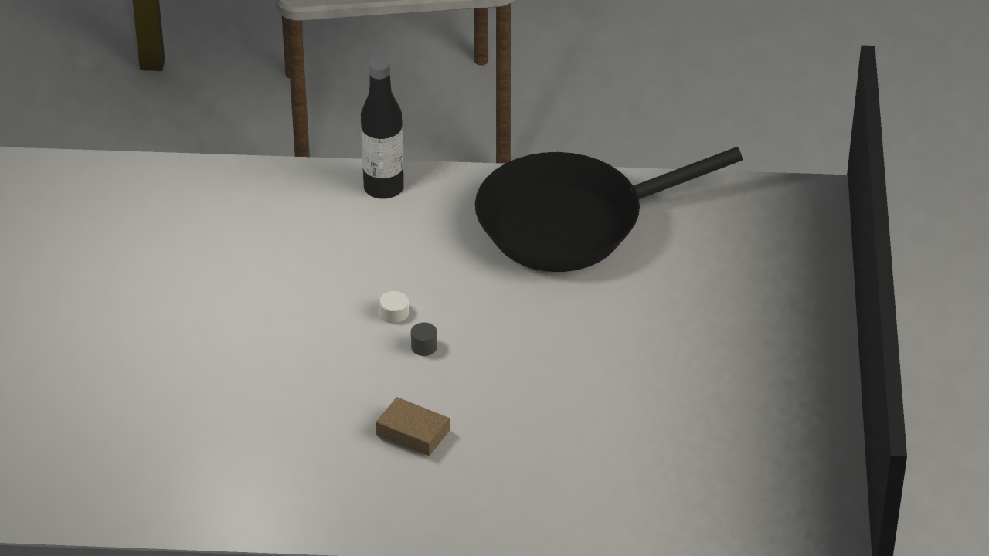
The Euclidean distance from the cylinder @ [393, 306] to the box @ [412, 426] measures 0.8 feet.
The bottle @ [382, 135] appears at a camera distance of 13.4 feet.
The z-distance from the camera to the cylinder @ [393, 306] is 13.0 feet.
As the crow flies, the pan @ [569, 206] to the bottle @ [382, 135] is 1.0 feet.
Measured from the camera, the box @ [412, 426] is 12.5 feet away.
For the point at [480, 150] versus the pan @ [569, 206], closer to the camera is the pan @ [569, 206].
